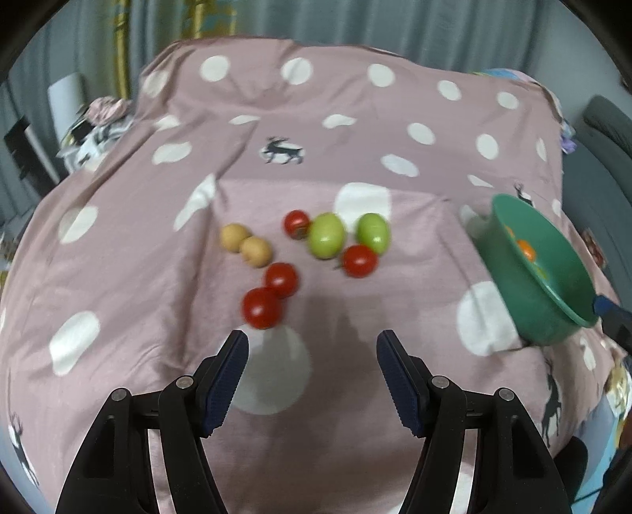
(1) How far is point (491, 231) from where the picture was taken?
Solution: Approx. 20.7 centimetres.
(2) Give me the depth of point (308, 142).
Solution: Approx. 37.7 centimetres.
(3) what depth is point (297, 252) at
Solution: Approx. 22.7 centimetres.
